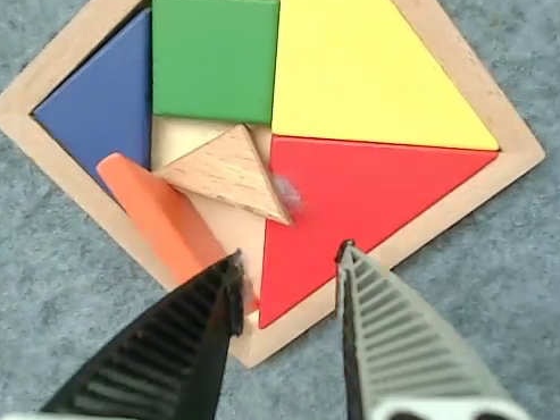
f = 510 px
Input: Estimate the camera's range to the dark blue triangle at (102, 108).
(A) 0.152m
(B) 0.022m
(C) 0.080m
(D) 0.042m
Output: (A)
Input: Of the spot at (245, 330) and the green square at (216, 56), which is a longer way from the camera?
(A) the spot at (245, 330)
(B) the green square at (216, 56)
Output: (A)
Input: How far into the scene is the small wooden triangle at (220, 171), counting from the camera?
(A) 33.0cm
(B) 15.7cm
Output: (B)
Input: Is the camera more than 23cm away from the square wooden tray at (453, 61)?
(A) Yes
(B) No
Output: (B)
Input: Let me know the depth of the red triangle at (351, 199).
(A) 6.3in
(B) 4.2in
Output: (A)
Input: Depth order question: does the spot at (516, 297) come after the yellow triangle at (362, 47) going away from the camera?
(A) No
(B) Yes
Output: (B)
